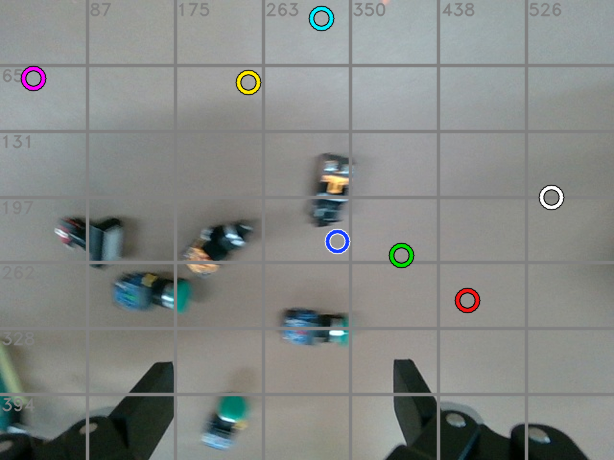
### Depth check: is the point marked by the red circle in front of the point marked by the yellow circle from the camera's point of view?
No.

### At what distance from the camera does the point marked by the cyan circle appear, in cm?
35.0

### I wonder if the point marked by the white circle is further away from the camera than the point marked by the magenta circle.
Yes.

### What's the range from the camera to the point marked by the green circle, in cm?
44.1

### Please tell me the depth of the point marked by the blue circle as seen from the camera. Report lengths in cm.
43.2

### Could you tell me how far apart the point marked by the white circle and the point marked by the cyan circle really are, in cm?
31.8

